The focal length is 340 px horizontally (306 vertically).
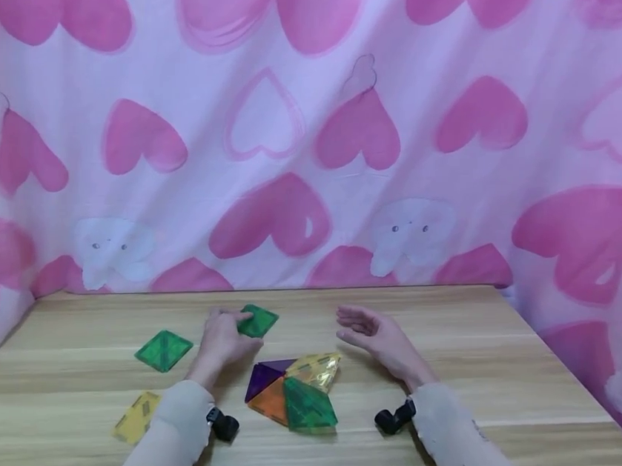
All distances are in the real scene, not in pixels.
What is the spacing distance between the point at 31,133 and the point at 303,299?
0.600 m

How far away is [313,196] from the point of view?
0.685m

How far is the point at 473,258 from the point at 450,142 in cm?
29.1

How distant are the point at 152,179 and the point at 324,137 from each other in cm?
31.7

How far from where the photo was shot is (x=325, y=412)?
49.5 cm

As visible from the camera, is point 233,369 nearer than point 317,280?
Yes

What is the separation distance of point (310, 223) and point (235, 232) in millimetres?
152

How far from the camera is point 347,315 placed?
666 mm

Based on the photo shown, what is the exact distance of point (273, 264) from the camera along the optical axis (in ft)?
2.401

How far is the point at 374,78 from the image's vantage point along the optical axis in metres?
0.587

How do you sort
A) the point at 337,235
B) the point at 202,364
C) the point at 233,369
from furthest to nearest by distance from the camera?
the point at 337,235 > the point at 233,369 > the point at 202,364

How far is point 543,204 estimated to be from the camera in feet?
2.301

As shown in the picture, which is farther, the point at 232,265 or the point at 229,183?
the point at 232,265

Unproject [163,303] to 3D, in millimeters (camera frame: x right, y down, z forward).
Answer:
(-318, 169, 711)

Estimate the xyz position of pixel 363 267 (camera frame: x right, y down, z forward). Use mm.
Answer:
(110, 82, 763)

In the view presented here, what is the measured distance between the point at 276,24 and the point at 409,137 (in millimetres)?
302

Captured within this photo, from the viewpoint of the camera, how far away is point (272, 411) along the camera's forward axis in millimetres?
510

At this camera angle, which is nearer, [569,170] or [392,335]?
[392,335]

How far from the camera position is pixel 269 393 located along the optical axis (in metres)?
0.524

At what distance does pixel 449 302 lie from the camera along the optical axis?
0.729 meters

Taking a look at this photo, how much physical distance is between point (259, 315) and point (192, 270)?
6.88 inches

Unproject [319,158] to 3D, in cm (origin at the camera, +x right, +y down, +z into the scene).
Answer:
(1.5, -15.2, 64.2)

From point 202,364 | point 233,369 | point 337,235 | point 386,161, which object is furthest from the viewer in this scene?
point 337,235
